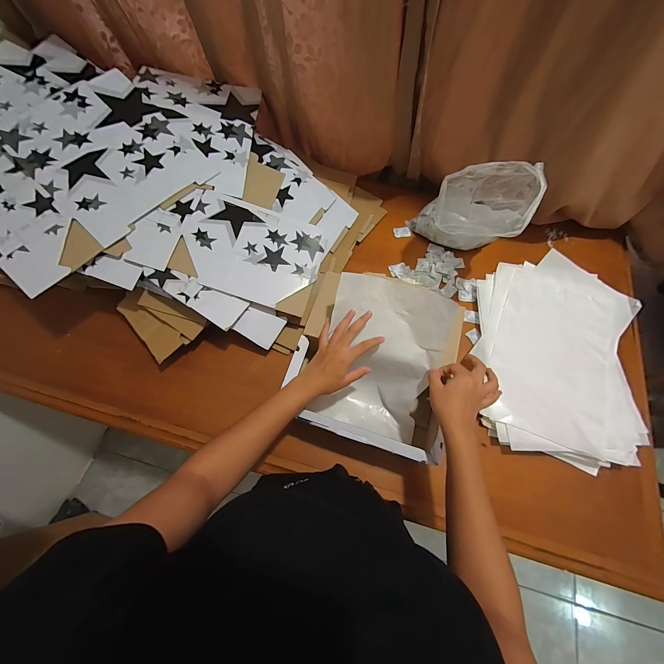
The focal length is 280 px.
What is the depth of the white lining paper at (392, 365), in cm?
52.0
